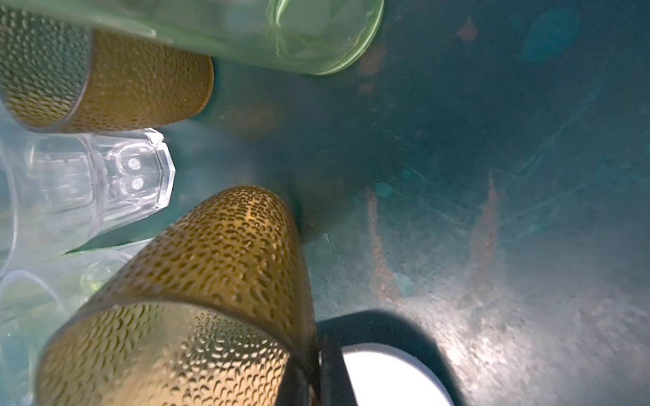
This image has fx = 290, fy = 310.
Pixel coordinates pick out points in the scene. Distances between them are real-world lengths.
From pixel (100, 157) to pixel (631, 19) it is 23.5 centimetres.
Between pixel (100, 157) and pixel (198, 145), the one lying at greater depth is pixel (198, 145).
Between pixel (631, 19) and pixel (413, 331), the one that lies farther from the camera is pixel (413, 331).
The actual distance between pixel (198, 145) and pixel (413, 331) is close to 16.3 centimetres.
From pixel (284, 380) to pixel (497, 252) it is 10.7 centimetres.
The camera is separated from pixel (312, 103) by 15.3 centimetres.
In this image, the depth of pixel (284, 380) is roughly 7.5 centimetres.
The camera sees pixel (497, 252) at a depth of 13.5 centimetres.
